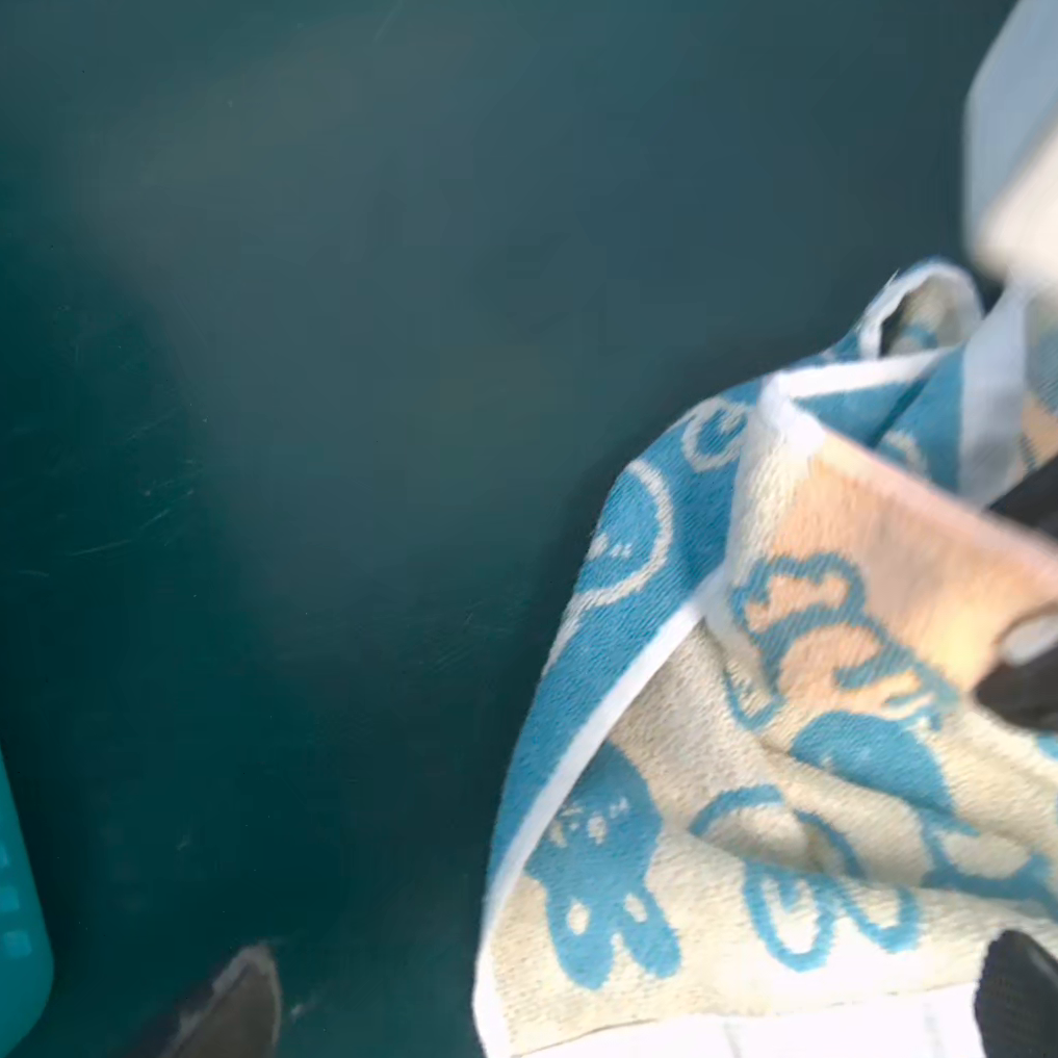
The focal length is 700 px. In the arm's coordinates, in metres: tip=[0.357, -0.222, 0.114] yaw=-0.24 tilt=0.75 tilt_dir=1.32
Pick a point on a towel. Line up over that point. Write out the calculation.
Towel: pixel (781, 830)
Going straight down, the gripper lands at: (618, 884)
Gap right in the image ~ 0.042 m
Gap up in the image ~ 0.010 m
Image right, in the arm's axes = (cos(yaw), sin(yaw)) = (cos(-0.24), sin(-0.24)) = (0.971, -0.238)
Image up, in the arm's axes = (-sin(yaw), cos(yaw)) = (0.238, 0.971)
Move = gap right * image right + gap up * image up = 0.042 * (0.971, -0.238) + 0.010 * (0.238, 0.971) = (0.043, 0.000) m
Target = tip + move = (0.357, -0.222) + (0.043, 0.000) = (0.400, -0.222) m
Distance to move = sqrt(0.043**2 + 0.000**2) = 0.043 m
Lined up to begin with (within 0.02 m)? 0.043 >= 0.02, so no
